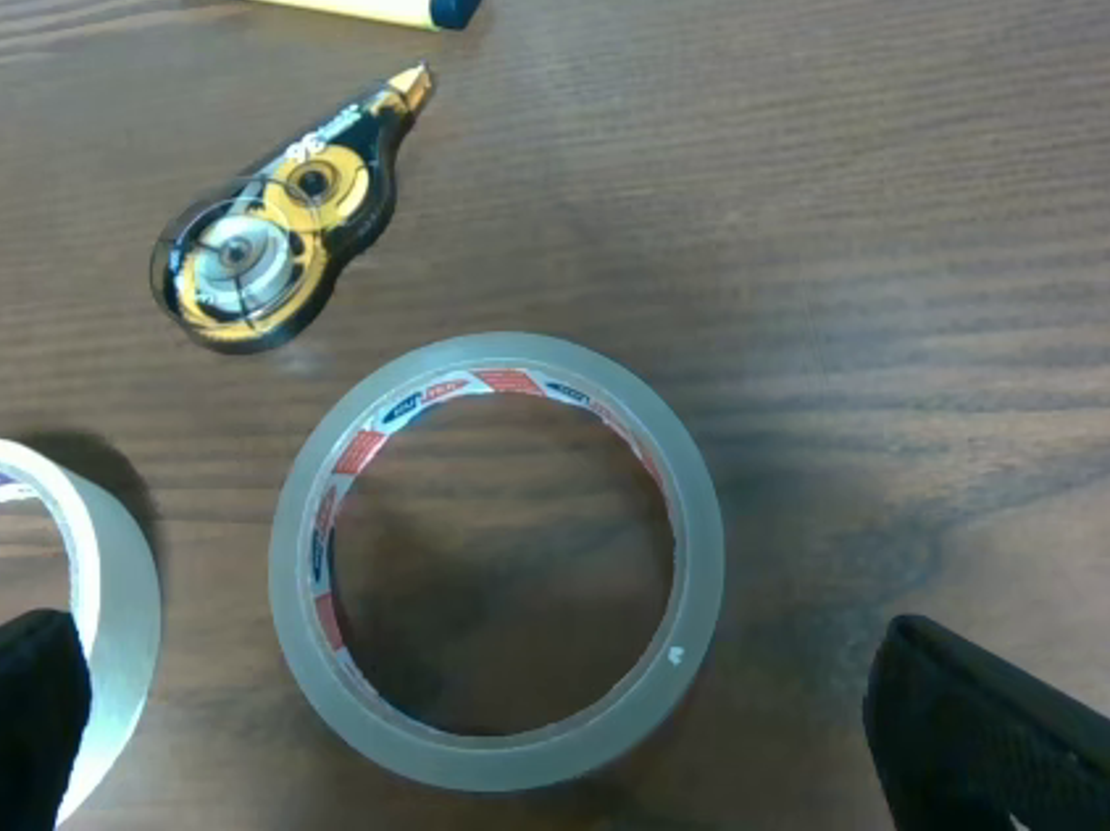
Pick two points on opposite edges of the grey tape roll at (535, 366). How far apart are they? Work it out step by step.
Actual size ≈ 9.3 cm
Edges: (272, 562), (722, 562)
Apparent size = 722 − 272 = 450 px
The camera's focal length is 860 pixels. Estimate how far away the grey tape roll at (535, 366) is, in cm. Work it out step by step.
Depth = focal length × actual size ÷ apparent size = 860 × 9.3 ÷ 450 = 17.8 cm
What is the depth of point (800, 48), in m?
0.229
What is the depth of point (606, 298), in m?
0.207
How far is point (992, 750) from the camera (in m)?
0.073
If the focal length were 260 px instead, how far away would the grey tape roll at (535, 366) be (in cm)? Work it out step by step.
Depth = focal length × actual size ÷ apparent size = 260 × 9.3 ÷ 450 = 5.4 cm
